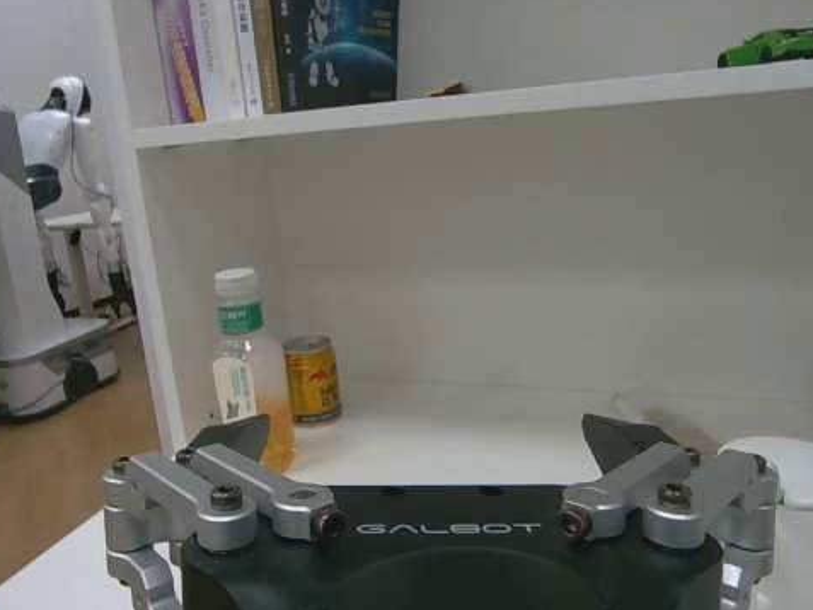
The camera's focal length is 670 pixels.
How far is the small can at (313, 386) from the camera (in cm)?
75.7
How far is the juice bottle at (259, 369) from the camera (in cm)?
63.4
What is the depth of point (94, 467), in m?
2.29
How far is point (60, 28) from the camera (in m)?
4.56
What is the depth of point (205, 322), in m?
0.74
